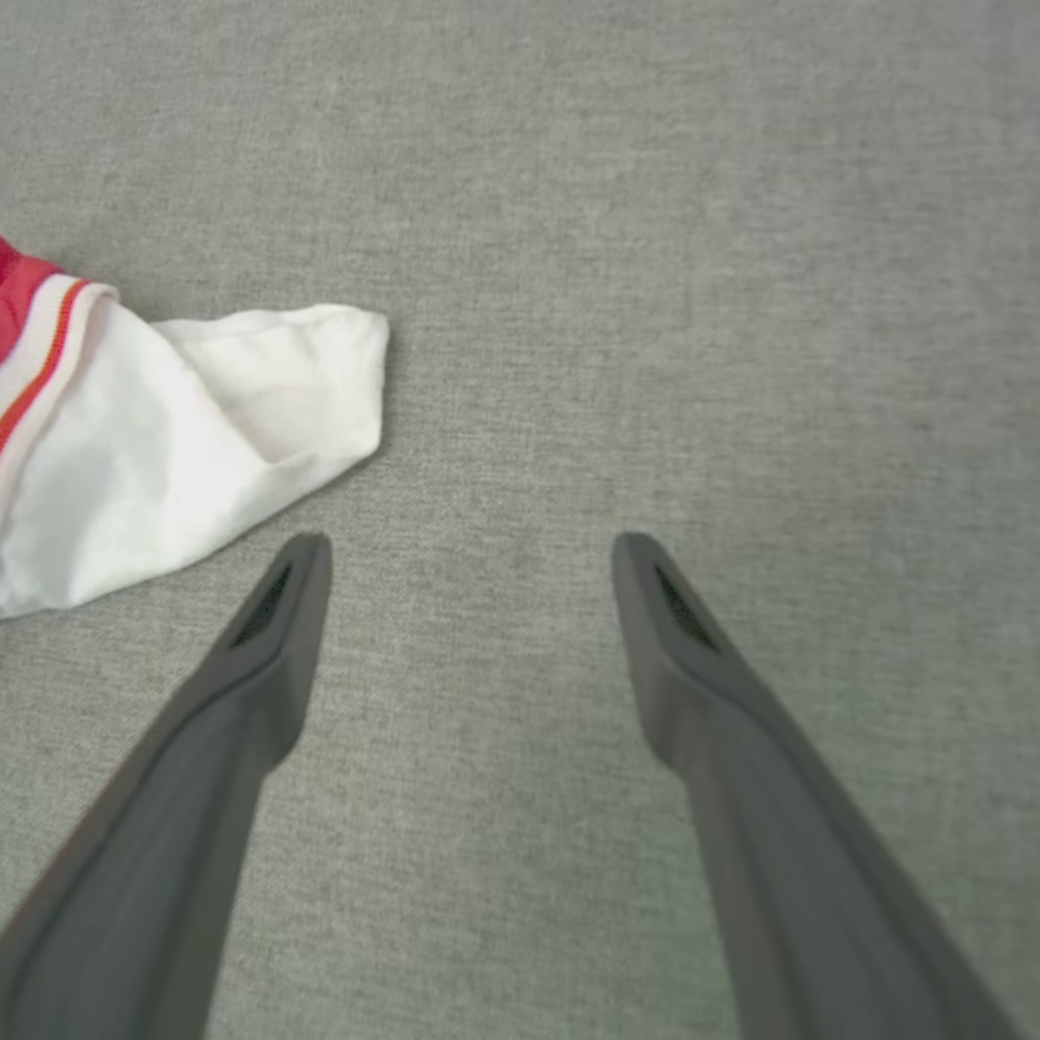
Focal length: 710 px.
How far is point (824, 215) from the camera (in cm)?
15.0
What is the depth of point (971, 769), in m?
0.124
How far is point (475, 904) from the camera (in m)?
0.138
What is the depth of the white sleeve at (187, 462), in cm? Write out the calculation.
Physical size ≈ 7.1 cm
Endpoints: (26, 458), (349, 467)
Apparent size = √((349 - 26)² + (467 - 458)²) = 323 px
Distance from the camera = focal length · physical size / apparent size = 710 · 7.1 / 323 = 15.6 cm
